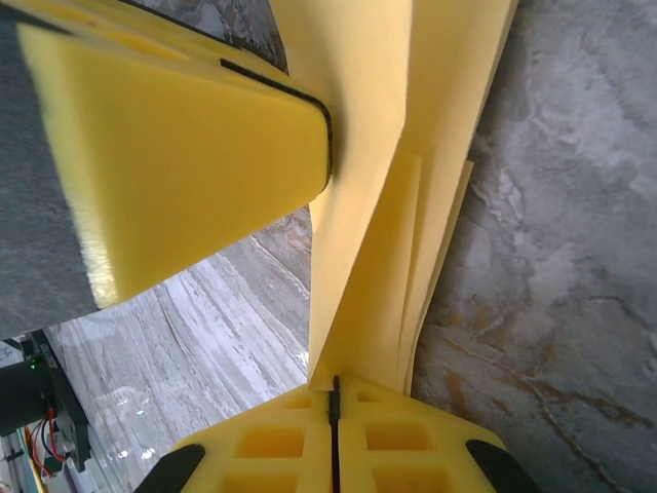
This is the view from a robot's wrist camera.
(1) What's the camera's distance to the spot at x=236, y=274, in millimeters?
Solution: 123 millimeters
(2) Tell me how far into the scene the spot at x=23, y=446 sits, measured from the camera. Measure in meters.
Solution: 0.436 meters
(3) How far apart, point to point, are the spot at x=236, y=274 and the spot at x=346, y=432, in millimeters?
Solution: 70 millimeters
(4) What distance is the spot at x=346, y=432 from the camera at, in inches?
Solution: 2.6 inches
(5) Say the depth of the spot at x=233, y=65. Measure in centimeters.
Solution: 7.1 centimeters
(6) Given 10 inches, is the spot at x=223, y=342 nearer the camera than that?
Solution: yep
